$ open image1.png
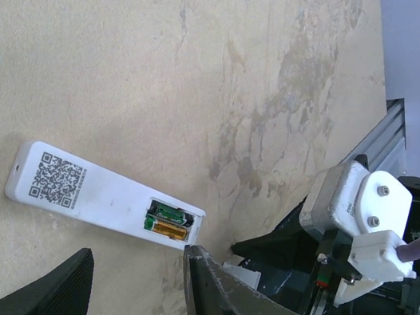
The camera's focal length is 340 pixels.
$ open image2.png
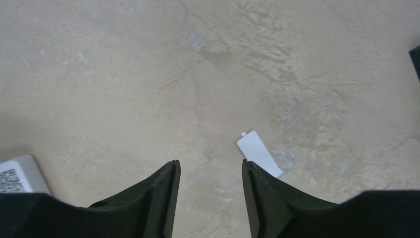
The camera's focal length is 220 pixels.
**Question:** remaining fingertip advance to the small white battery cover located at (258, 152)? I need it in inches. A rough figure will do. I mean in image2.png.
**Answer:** 2 in

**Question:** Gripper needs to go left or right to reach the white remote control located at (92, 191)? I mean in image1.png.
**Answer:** left

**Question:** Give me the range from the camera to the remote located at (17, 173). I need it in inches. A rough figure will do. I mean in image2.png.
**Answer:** 7 in

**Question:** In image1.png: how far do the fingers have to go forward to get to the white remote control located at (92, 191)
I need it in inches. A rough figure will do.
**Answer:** 2 in

